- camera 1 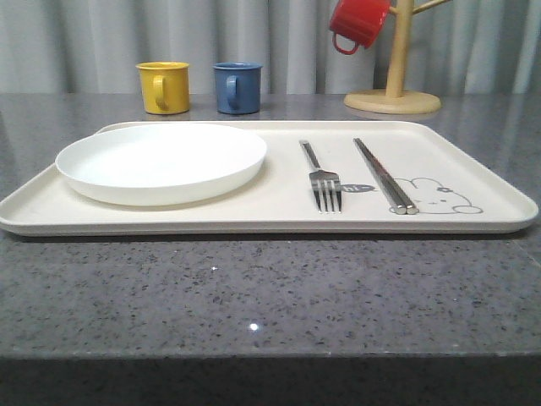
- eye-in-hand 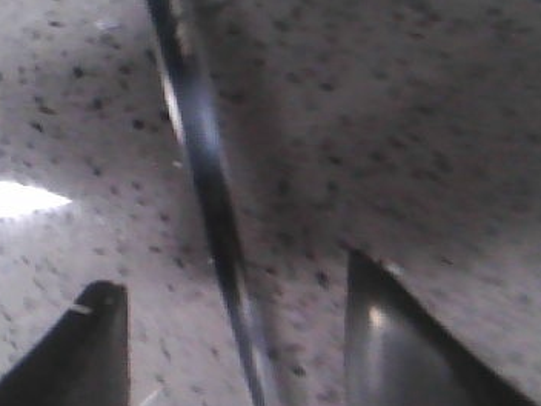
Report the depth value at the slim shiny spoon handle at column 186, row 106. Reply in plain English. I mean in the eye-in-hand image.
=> Approximately 14.1cm.
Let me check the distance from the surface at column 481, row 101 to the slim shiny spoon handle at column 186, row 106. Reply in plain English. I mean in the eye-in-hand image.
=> That's roughly 5.7cm.
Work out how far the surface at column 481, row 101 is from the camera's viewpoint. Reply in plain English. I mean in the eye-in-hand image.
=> Approximately 14.7cm.
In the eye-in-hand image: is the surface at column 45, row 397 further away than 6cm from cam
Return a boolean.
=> true
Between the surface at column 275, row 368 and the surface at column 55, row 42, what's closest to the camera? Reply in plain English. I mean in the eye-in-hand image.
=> The surface at column 55, row 42 is nearer.
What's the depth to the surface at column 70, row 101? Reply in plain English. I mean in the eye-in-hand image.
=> I'd estimate 13.9cm.
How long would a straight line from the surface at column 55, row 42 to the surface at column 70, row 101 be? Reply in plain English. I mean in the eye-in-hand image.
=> approx 1.1cm
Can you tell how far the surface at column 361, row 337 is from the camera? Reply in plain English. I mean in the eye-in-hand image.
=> About 10.9cm from the camera.
